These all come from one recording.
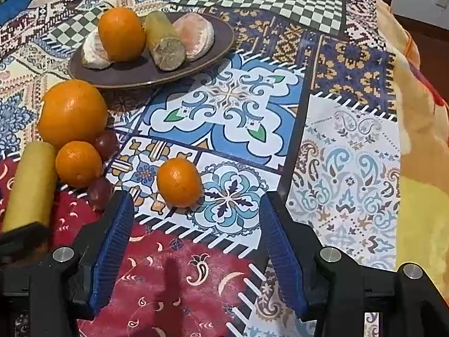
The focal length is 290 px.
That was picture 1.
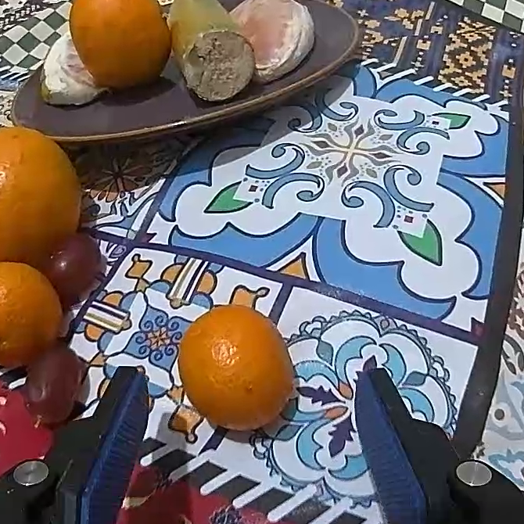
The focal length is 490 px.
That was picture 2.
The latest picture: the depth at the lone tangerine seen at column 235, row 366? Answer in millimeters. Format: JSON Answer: {"result_mm": 118}
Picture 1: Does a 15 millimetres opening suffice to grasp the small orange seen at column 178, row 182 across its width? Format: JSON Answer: {"result": false}
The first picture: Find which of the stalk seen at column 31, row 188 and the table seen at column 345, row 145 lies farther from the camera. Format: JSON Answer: {"result": "table"}
